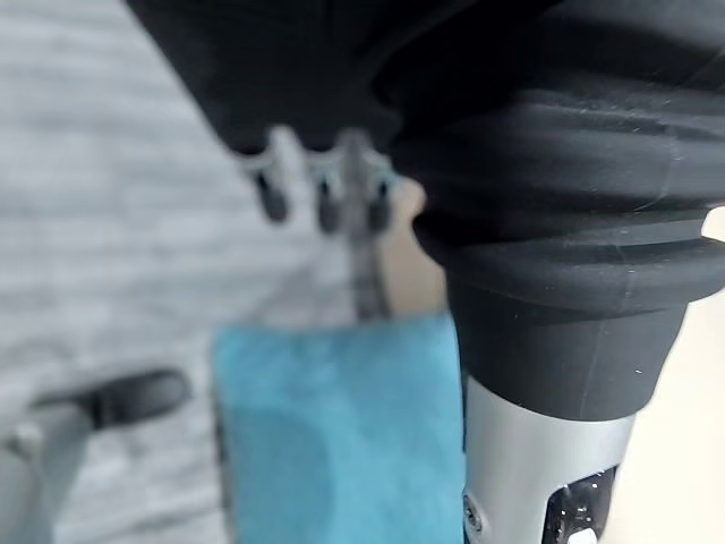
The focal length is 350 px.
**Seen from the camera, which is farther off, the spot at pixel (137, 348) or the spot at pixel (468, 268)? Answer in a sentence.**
Measured from the camera, the farther of the spot at pixel (137, 348) and the spot at pixel (468, 268) is the spot at pixel (137, 348).

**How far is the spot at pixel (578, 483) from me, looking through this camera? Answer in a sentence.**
Seen from the camera, the spot at pixel (578, 483) lies at a depth of 3.5 inches.

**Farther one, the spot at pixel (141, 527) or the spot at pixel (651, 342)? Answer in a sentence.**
Of the spot at pixel (141, 527) and the spot at pixel (651, 342), the one sitting further away is the spot at pixel (141, 527).

